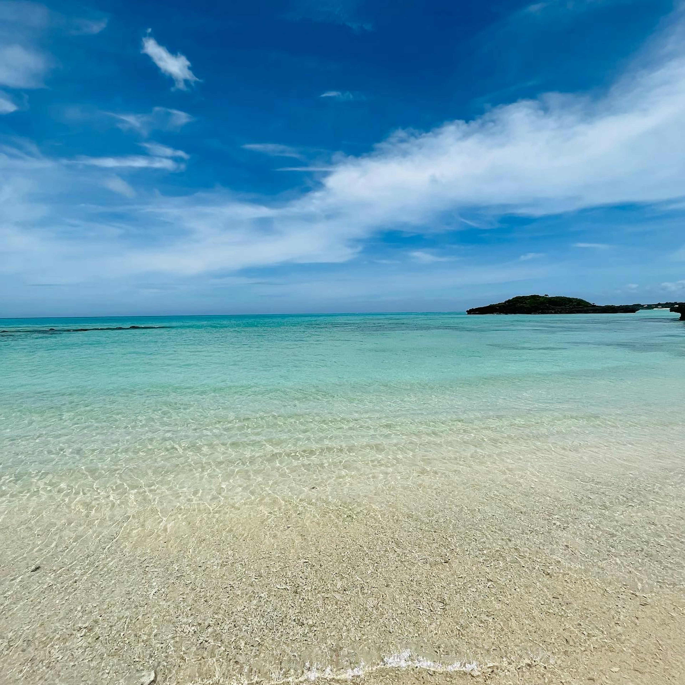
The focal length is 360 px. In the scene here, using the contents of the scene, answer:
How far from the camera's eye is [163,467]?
6129 millimetres

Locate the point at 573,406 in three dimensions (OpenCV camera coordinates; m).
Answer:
(6.19, 1.71, 9.53)

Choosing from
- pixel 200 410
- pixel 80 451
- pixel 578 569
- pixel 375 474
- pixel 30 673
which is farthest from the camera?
pixel 200 410

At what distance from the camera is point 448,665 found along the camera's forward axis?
102 inches

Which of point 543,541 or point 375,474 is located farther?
point 375,474

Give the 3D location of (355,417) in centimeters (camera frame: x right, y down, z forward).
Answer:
(33, 183, 872)

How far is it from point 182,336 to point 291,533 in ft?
134

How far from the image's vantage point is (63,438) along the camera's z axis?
744 centimetres

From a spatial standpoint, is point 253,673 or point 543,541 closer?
point 253,673

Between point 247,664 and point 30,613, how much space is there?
79.1 inches

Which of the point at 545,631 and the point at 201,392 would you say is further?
the point at 201,392

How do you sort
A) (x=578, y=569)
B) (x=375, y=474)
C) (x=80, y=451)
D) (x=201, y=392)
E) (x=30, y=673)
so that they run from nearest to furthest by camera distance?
(x=30, y=673), (x=578, y=569), (x=375, y=474), (x=80, y=451), (x=201, y=392)

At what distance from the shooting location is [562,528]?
418 centimetres

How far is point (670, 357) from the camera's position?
1872 centimetres

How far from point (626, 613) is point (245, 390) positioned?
1057 centimetres

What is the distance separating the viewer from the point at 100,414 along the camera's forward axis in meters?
9.20

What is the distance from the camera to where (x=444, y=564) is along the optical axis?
11.7 feet

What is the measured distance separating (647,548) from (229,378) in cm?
1279

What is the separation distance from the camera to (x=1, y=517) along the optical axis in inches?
178

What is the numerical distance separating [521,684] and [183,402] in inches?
389

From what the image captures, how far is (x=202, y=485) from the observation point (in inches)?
215

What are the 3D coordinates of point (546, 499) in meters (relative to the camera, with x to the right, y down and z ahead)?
(2.77, 2.14, 4.84)

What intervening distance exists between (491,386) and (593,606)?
954 centimetres
